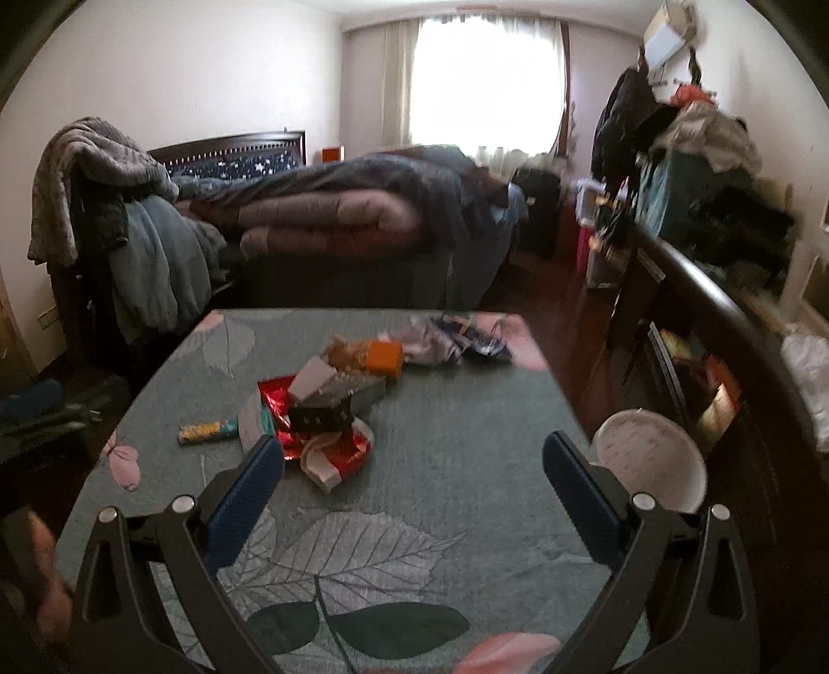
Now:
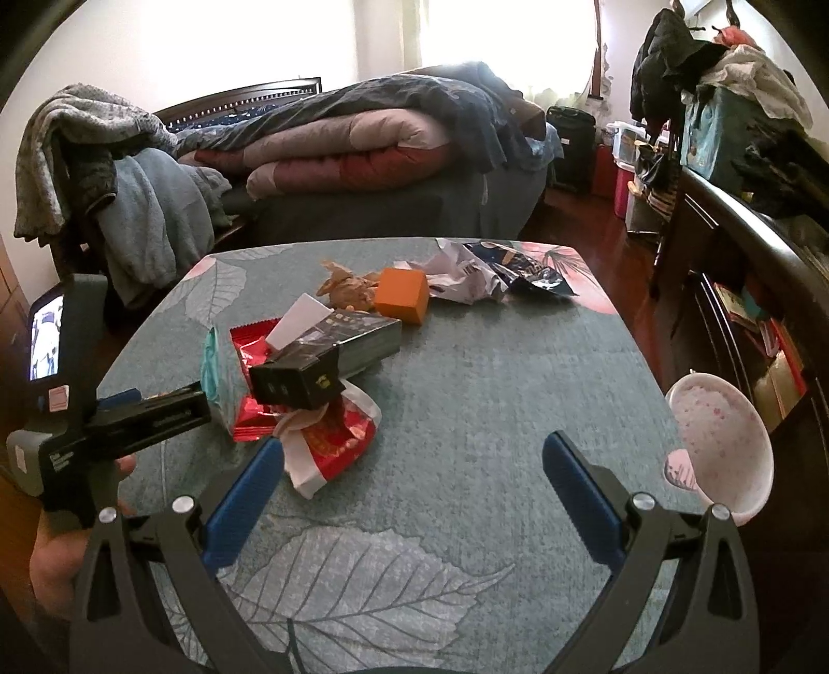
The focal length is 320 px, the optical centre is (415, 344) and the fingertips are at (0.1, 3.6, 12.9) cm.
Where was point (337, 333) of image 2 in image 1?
[343, 386]
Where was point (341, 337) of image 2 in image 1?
[349, 388]
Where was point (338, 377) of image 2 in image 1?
[351, 413]
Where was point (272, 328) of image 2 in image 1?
[291, 382]
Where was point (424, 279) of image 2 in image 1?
[400, 348]
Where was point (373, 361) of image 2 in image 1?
[367, 406]
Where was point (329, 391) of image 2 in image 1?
[346, 422]
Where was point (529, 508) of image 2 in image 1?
[474, 498]
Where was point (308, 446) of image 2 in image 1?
[328, 459]
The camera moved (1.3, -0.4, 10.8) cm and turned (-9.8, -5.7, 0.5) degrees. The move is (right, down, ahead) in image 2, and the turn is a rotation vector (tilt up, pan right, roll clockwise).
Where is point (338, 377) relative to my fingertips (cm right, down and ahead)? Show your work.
In image 1: (351, 413)
Lens distortion: small
With the camera's turn undone = (351, 413) rotated by (9.8, 5.7, -0.5) degrees = (385, 357)
Shift in x = 385 - 338 = 47 px
Pixels from centre = 385 - 415 = -30 px
Depth = (focal length · move right - pixels from centre · move ahead) / shift = (320 · 1.3 - (-30) · 10.8) / 47 = (416 - (-324)) / 47 = 740 / 47 = 15.7 cm
Right of the camera = (x - centre x) · depth / focal length = (338 - 415) · 15.7 / 320 = -3.8 cm
Down from the camera = (y - centre y) · depth / focal length = (377 - 344) · 15.7 / 320 = 1.6 cm
Offset = (right, down, depth) - fingertips = (-3.8, 1.6, 15.7) - (0.1, 3.6, 12.9) = (-3.9, -2.0, 2.8) cm
Would the fingertips close on that exact spot? no
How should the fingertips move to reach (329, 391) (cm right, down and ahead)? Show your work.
In image 1: (346, 422)
Lens distortion: small
With the camera's turn undone = (346, 422) rotated by (9.8, 5.7, -0.5) degrees = (381, 365)
Shift in x = 381 - 329 = 52 px
Pixels from centre = 381 - 415 = -34 px
Depth = (focal length · move right - pixels from centre · move ahead) / shift = (320 · 1.3 - (-34) · 10.8) / 52 = (416 - (-367.2)) / 52 = 783.2 / 52 = 15.1 cm
Right of the camera ≈ -4.2 cm
Down from the camera ≈ 2.3 cm
Offset = (right, down, depth) - fingertips = (-4.2, 2.3, 15.1) - (0.1, 3.6, 12.9) = (-4.3, -1.3, 2.2) cm
Would the fingertips close on that exact spot? no
